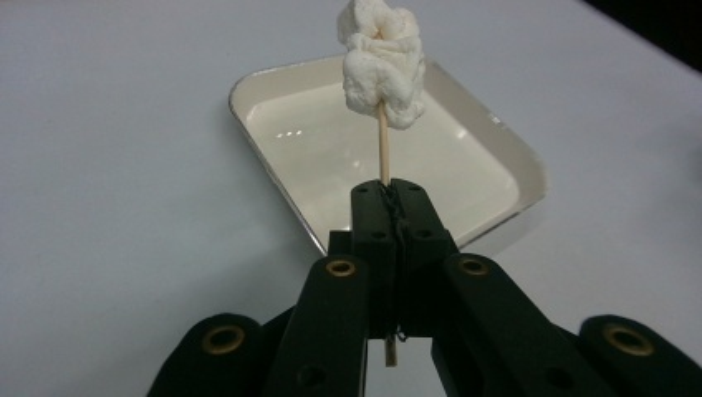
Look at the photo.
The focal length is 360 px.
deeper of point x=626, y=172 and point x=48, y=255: Point x=626, y=172.
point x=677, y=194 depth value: 25.6 centimeters.
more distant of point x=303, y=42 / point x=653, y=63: Point x=653, y=63.
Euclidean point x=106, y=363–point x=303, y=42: 24.1 centimeters.
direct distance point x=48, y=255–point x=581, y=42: 47.7 centimeters.
